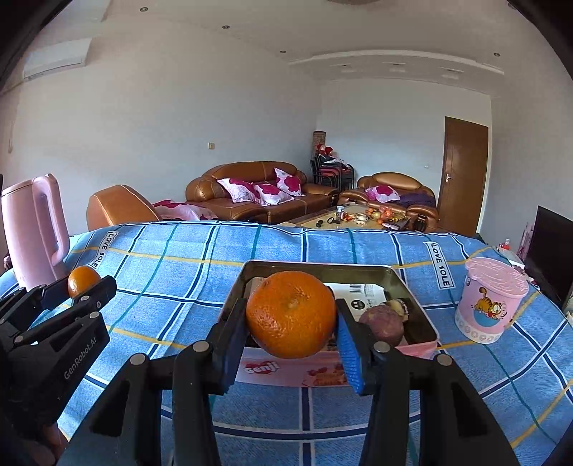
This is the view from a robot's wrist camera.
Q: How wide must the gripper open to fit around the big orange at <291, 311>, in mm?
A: It measures about 42 mm.
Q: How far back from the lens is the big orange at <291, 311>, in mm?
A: Roughly 93 mm from the viewpoint.
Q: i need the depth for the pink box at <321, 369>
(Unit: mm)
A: 154 mm.
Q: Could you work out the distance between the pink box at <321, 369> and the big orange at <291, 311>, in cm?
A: I get 9.5 cm.
